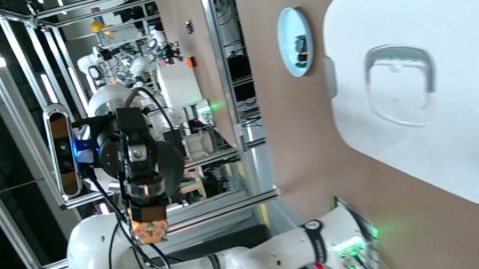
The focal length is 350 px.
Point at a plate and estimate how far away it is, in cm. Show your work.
Pixel: (294, 34)
Edge pixels: (291, 8), (299, 76)
Size in the image = √((299 - 291)² + (76 - 8)²) = 68 px
Physical size ≈ 18.0 cm
Depth = focal length × physical size / size in the image = 350 × 18.0 / 68 = 92.6 cm
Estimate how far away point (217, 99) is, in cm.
243.5
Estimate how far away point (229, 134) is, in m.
2.387
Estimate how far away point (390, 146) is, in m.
0.464
